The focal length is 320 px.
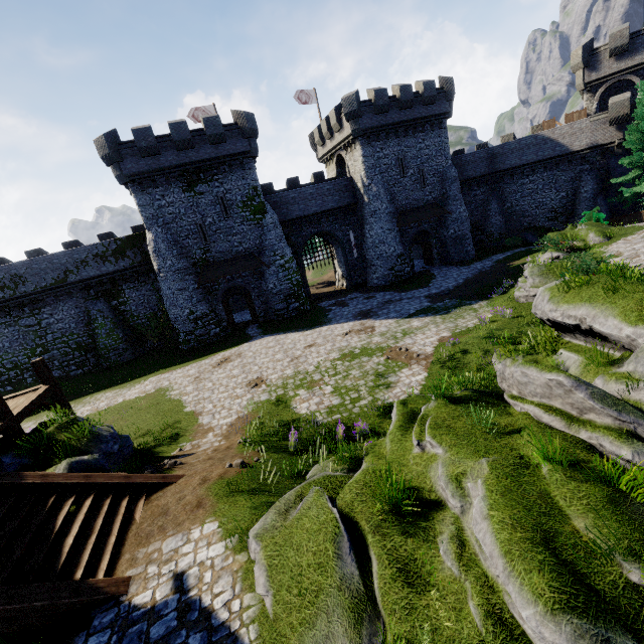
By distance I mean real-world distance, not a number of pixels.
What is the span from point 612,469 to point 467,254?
109 feet

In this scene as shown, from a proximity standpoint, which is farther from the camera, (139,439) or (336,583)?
(139,439)

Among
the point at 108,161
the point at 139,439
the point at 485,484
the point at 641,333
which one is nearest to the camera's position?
the point at 485,484

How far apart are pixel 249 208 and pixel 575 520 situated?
2826 centimetres

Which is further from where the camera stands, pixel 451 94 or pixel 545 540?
pixel 451 94

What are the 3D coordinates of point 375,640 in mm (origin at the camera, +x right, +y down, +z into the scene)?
(721, 4265, 4312)

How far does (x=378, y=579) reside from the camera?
4828 millimetres

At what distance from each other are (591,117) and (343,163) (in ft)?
75.5

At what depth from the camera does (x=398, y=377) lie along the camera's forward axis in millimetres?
14398

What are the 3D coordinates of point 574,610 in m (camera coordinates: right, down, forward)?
(2.69, 3.08, 3.44)

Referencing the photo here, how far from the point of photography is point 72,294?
90.8 feet

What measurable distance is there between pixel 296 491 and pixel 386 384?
804 cm

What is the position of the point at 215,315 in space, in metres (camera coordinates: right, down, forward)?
(-9.44, -0.58, 28.64)

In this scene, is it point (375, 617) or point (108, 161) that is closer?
point (375, 617)

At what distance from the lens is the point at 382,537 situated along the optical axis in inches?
210

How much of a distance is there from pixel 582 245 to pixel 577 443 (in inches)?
836

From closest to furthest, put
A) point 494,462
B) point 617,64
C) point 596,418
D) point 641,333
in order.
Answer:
point 494,462, point 596,418, point 641,333, point 617,64

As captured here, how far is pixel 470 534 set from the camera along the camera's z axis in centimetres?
499

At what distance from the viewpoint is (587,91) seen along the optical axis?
104 ft

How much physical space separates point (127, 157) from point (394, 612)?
97.2 ft

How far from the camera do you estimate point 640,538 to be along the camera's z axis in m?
4.00

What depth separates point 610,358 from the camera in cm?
774

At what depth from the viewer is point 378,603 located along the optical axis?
464cm
